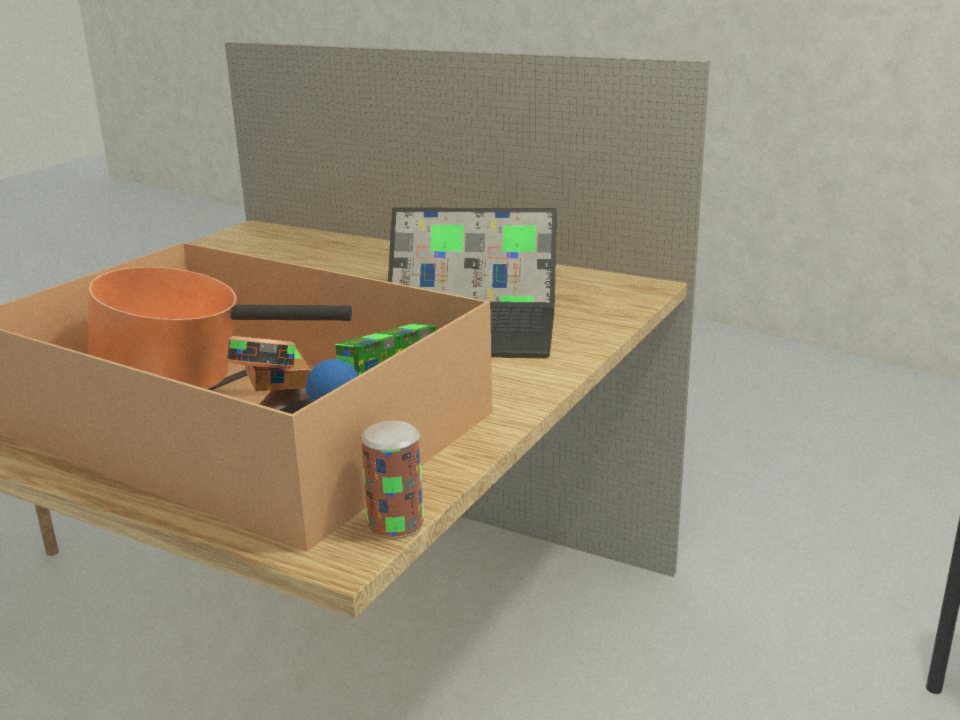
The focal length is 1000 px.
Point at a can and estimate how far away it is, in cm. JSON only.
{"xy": [392, 479], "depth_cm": 110.8}
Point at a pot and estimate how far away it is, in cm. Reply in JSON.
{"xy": [177, 339], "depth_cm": 134.8}
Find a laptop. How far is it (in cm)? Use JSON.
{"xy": [485, 267], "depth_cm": 181.1}
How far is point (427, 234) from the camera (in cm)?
183.4
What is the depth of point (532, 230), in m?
1.815
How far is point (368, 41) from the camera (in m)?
4.239
